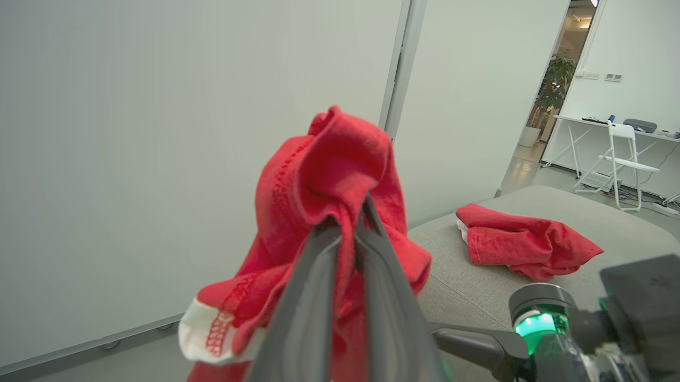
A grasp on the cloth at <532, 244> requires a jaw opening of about 0.3 feet.
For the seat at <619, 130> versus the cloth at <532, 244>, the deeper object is the seat.
